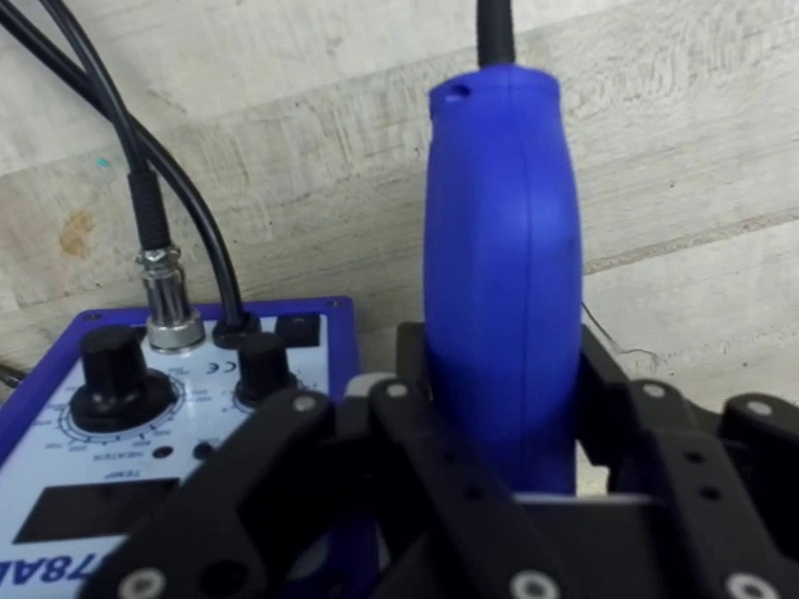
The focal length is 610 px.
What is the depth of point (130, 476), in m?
0.145
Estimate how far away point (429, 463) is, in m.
0.095
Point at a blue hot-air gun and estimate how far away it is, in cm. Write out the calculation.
Location: (501, 208)
Edge pixels: (424, 247), (581, 247)
Size in pixels = 581 - 424 = 157 px
Real size ≈ 3.4 cm
Depth = focal length * real size / size in pixels = 610 * 3.4 / 157 = 13.2 cm
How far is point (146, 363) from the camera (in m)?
0.188
